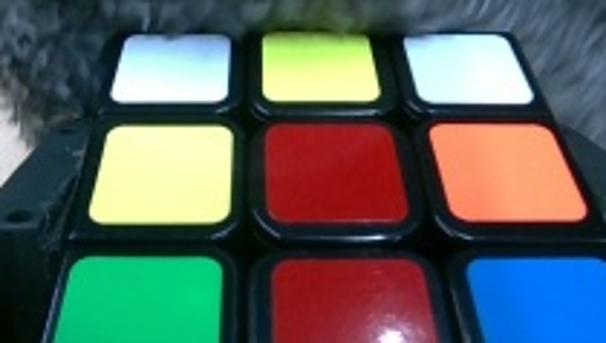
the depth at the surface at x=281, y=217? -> 5.9cm
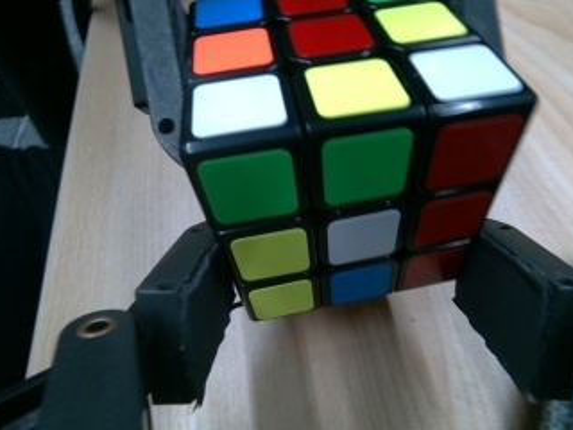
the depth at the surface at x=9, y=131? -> 107.1cm
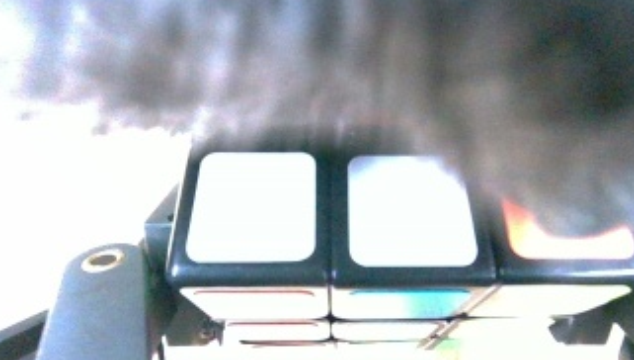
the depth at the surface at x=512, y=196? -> 6.8cm
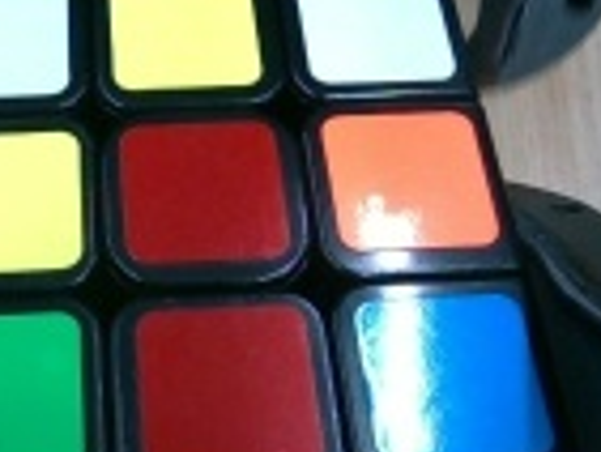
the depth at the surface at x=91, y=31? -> 8.4cm
